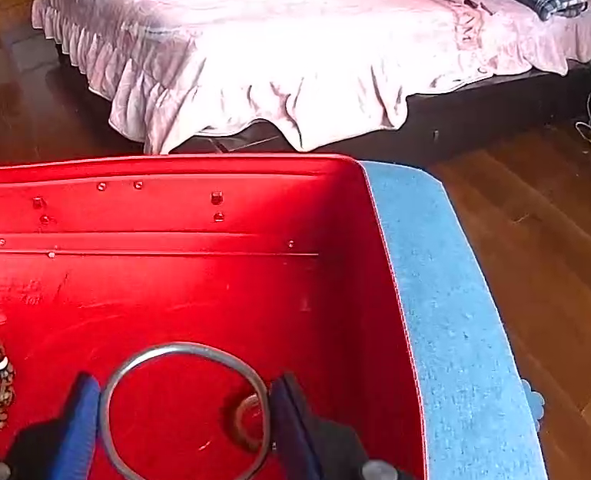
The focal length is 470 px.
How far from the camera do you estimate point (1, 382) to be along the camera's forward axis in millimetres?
182

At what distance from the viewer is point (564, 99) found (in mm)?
1535

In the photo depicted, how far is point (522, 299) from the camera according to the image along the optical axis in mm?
972

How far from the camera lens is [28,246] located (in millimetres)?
258

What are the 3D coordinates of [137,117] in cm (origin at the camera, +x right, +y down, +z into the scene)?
(-32.8, -26.8, 94.7)

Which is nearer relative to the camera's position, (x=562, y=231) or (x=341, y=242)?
(x=341, y=242)

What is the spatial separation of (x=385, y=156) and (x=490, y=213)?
328mm

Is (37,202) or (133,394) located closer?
(133,394)

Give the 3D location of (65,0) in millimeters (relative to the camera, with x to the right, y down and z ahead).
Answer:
(-762, -880, 1385)

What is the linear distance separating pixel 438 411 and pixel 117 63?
1059 millimetres

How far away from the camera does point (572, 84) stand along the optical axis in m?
1.508

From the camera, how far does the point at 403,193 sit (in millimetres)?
334

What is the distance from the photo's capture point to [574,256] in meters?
1.094

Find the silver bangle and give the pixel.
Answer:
(185, 421)

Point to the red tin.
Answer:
(390, 309)

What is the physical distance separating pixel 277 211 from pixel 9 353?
16.2 centimetres

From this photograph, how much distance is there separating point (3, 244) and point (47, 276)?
1.64 inches

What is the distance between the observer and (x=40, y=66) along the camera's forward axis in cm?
202.7

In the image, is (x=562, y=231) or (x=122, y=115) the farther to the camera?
(x=562, y=231)
